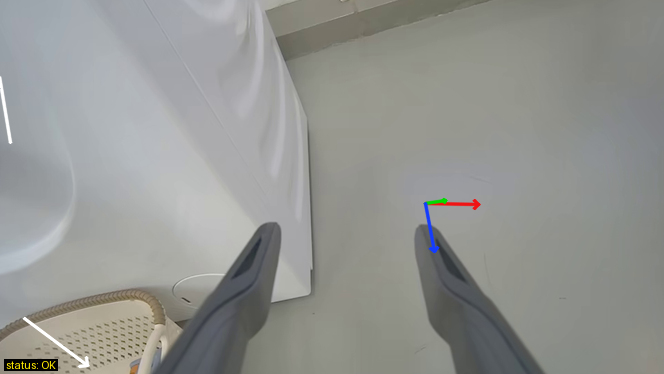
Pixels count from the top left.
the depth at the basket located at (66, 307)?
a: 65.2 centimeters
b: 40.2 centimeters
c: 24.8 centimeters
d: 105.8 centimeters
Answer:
b
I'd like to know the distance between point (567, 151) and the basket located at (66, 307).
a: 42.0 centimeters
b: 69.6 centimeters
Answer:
b
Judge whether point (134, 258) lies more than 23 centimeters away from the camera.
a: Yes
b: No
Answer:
a
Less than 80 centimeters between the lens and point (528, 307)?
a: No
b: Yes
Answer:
b
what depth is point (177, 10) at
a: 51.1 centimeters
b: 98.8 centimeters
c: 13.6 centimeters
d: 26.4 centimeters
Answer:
d
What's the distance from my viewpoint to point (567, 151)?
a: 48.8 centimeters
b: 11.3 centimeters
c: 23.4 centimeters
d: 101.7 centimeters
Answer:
a
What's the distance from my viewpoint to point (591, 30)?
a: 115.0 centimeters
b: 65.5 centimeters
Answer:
b
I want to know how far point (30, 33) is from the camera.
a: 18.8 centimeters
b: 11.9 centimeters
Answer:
a
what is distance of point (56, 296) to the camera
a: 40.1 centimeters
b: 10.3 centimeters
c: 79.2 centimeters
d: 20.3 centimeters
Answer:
a
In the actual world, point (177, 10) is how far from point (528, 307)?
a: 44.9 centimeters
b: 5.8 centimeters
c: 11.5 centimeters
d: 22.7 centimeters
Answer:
a
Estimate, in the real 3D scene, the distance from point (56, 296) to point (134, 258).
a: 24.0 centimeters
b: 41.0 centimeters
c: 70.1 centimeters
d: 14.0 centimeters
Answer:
d
